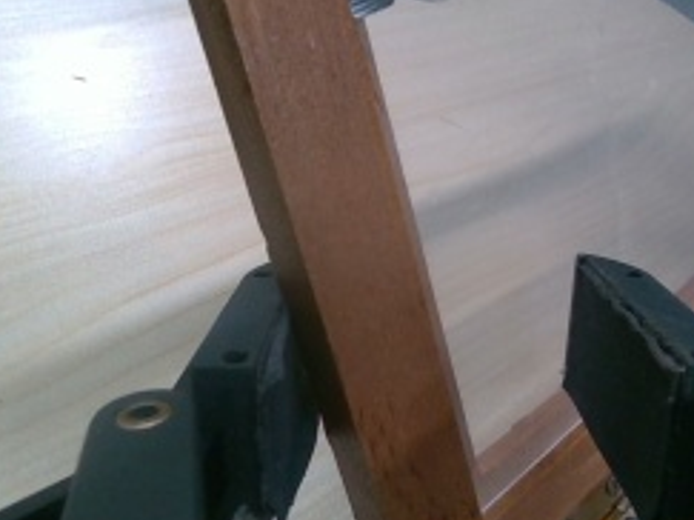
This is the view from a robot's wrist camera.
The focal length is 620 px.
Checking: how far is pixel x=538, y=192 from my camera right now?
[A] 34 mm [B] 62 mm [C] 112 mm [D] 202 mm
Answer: [C]
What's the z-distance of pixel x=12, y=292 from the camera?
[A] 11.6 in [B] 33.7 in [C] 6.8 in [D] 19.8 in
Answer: [C]
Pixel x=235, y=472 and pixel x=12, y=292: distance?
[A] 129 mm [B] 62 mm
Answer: [A]
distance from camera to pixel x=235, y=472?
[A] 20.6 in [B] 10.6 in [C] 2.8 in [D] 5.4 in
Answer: [C]
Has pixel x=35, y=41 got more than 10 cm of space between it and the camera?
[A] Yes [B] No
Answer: [A]
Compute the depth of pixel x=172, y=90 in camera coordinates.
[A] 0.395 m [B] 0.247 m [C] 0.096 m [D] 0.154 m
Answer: [B]
